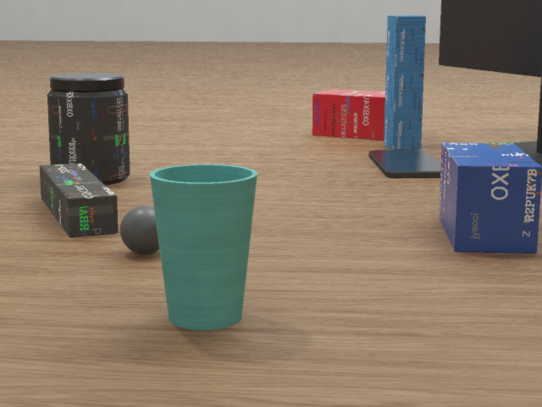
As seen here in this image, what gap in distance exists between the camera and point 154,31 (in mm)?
4511

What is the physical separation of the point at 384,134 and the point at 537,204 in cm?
58.1

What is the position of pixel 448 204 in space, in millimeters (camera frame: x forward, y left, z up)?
(838, -155, -1)

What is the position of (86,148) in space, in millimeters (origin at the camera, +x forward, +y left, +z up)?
(1046, 201, 60)

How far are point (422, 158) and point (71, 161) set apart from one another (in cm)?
43.5

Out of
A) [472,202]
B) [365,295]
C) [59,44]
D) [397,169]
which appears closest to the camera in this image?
[365,295]

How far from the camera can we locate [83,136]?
1.043 meters

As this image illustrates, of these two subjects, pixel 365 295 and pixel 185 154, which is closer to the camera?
pixel 365 295

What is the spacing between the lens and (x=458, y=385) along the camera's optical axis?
520 millimetres

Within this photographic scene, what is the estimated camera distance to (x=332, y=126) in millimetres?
1438

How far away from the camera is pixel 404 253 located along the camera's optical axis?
78.8 cm

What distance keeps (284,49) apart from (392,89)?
2.580m

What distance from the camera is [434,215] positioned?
36.36 inches

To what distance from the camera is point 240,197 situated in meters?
0.588

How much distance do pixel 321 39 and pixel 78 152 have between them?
3.516m

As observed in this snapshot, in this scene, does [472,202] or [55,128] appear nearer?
[472,202]

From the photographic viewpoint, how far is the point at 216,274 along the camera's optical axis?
59.4 cm

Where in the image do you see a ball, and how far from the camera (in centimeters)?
[140, 230], 76.0 centimeters
